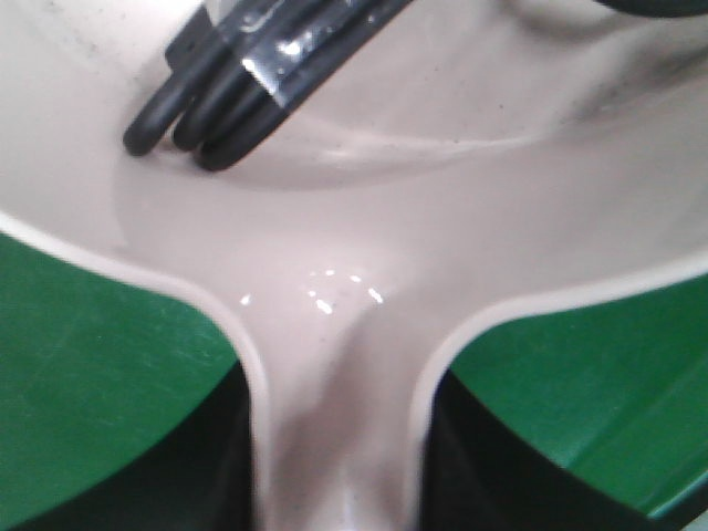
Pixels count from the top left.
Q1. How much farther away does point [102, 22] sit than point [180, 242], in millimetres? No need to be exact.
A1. 26

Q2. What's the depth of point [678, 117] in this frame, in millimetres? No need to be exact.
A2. 126

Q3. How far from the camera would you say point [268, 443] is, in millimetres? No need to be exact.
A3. 112

